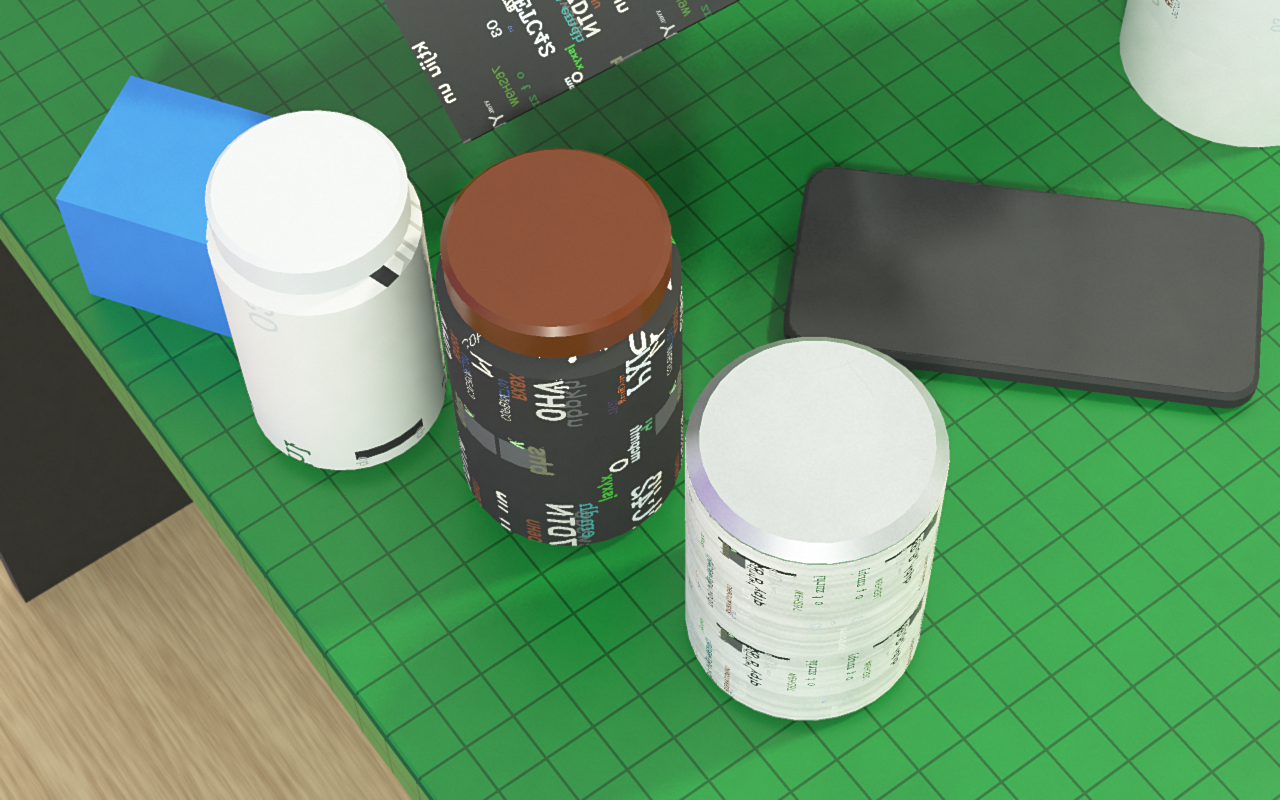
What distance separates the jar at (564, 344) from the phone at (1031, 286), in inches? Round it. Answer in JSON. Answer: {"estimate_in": 8}
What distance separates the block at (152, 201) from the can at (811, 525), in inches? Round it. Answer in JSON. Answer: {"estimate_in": 10}
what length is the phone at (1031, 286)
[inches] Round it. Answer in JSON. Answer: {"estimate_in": 6}
